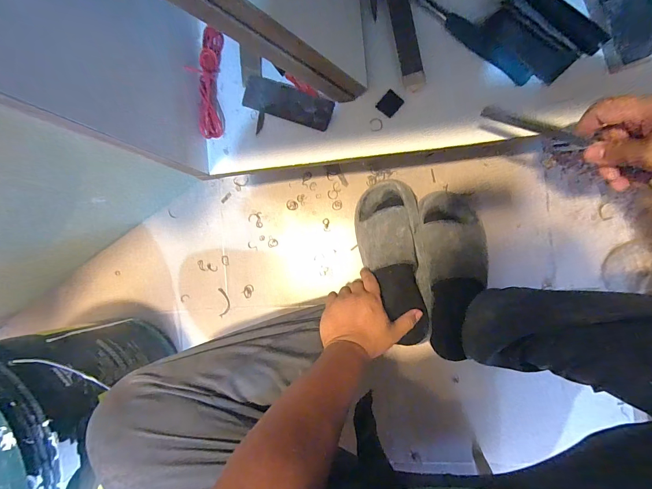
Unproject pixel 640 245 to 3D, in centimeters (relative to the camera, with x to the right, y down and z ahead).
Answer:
(52.4, 0.2, 54.1)

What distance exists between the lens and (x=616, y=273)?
0.55m

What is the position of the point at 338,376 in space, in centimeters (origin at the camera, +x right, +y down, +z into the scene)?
(1.4, 15.3, 37.7)

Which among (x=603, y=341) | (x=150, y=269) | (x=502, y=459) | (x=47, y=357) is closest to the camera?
(x=603, y=341)

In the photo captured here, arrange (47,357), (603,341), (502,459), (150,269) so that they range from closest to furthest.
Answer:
(603,341) → (47,357) → (502,459) → (150,269)

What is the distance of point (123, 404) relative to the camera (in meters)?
0.37

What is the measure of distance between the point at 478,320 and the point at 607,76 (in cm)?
34.4

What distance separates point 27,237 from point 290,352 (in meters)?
0.69

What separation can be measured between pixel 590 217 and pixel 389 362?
0.43 meters

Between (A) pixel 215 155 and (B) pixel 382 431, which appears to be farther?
(B) pixel 382 431

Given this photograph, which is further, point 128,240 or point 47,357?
point 128,240

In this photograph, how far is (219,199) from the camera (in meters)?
0.65

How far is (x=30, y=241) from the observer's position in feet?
2.41

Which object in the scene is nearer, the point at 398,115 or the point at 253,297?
the point at 398,115

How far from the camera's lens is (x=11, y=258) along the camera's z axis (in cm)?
69.7

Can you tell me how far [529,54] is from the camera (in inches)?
16.08

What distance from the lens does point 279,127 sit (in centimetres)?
46.1

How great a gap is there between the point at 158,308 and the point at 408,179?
561 mm

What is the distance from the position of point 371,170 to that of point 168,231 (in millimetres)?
425

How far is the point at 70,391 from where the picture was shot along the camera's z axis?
1.345 feet

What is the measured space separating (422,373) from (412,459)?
15.6 centimetres

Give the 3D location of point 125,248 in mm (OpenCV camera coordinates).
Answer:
(-417, 8, 676)

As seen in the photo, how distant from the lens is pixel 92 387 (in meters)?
0.44
